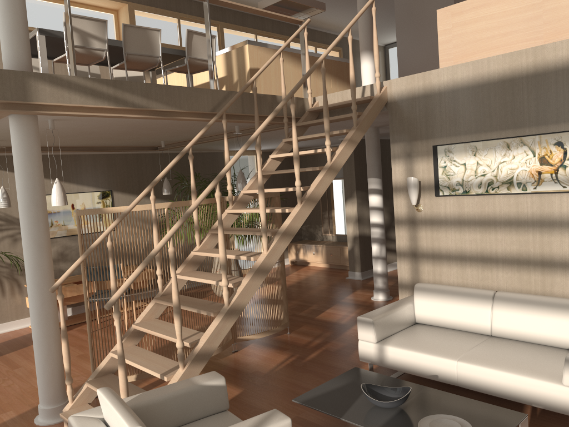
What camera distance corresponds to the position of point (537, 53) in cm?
399

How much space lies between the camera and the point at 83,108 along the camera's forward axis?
3975mm

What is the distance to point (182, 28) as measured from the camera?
8.59m

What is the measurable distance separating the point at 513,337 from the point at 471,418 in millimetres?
1212

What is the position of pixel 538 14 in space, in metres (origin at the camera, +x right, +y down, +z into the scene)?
(2.13, -1.67, 4.14)

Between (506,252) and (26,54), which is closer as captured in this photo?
(26,54)

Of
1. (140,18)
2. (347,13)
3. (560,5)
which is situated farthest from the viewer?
(347,13)

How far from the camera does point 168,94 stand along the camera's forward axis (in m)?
4.46

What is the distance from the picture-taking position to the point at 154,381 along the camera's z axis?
457 centimetres

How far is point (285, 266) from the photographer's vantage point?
33.4 feet

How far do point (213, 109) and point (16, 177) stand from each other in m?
1.86

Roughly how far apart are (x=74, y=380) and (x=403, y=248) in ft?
11.4

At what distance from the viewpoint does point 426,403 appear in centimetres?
311

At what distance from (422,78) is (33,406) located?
4.57 m

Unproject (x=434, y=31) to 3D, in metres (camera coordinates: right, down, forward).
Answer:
(2.56, -3.11, 8.44)

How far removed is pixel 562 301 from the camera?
12.0 ft

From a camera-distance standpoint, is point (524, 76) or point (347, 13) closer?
point (524, 76)

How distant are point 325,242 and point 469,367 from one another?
6464 mm

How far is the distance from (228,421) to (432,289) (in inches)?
90.5

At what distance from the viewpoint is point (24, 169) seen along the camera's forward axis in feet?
12.3

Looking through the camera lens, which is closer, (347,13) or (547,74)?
(547,74)

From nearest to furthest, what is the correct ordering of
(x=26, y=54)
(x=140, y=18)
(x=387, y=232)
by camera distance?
(x=26, y=54) → (x=140, y=18) → (x=387, y=232)

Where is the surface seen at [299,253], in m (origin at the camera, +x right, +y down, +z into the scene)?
(0.30, 0.81, 10.05)
